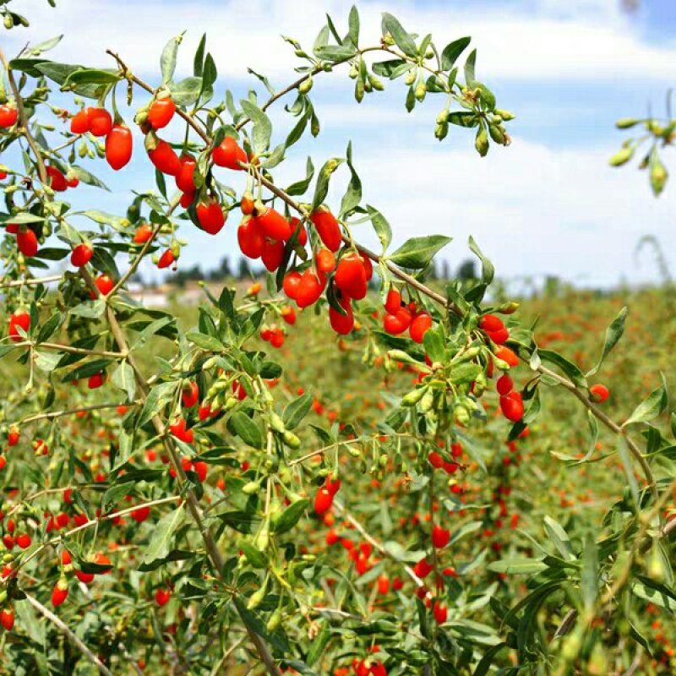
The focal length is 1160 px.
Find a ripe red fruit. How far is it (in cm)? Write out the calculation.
Location: (118, 146)
Opposite edges: (116, 171), (121, 124)
Apparent size = √((121 − 116)² + (171 − 124)²) = 47 px
Real size ≈ 1.8 cm
Depth = focal length × real size ÷ apparent size = 1160 × 1.8 ÷ 47 = 44.4 cm
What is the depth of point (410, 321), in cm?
46.5
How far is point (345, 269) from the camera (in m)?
0.428
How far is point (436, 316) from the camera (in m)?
0.468
